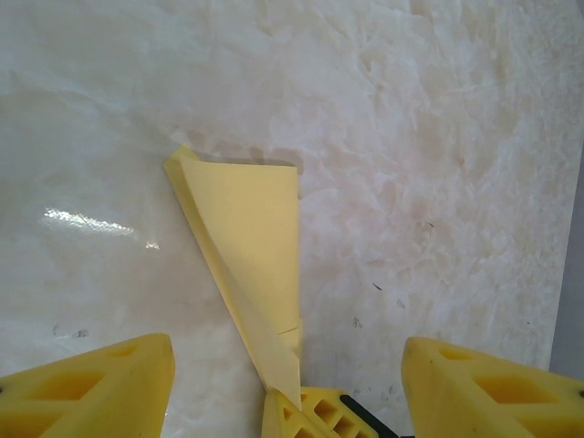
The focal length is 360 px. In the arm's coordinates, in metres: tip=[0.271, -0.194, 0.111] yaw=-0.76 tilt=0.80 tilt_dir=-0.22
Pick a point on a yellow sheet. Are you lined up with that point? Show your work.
Yellow sheet: pixel (240, 207)
Going straight down, the gripper lands at: (150, 281)
Gap right in the picture ≈ 0.045 m
Gap up in the picture ≈ 0.034 m
Picture right, in the arm's axes = (cos(yaw), sin(yaw)) = (cos(-0.76), sin(-0.76)) = (0.725, -0.689)
Picture up, in the arm's axes = (-sin(yaw), cos(yaw)) = (0.689, 0.725)
Move = gap right * picture right + gap up * picture up = 0.045 * (0.725, -0.689) + 0.034 * (0.689, 0.725) = (0.056, -0.006) m
Target = tip + move = (0.271, -0.194) + (0.056, -0.006) = (0.327, -0.200) m
Distance to move = sqrt(0.056^2 + (-0.006)^2) = 0.056 m
Lined up (within 0.02 m)? 0.056 >= 0.02, so no
